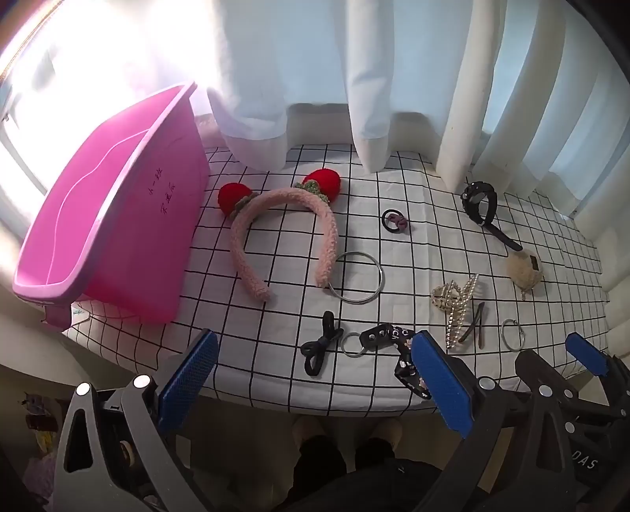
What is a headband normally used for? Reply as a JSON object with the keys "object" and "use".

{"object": "headband", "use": "holding back or decorating the hair"}

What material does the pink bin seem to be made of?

Plastic

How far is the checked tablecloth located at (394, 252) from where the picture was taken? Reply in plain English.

The checked tablecloth located at (394, 252) appears at a camera distance of 32.5 centimeters.

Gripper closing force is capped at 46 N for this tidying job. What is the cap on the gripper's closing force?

46 N

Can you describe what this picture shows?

A pink bin and a scatter of small accessories lie on a white cloth with a black grid in front of pale curtains, with dark gripper parts with blue pads at the bottom.

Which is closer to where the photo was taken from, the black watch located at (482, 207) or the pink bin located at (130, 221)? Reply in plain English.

In this photo, of the black watch located at (482, 207) and the pink bin located at (130, 221), the one closer to the camera is the pink bin.

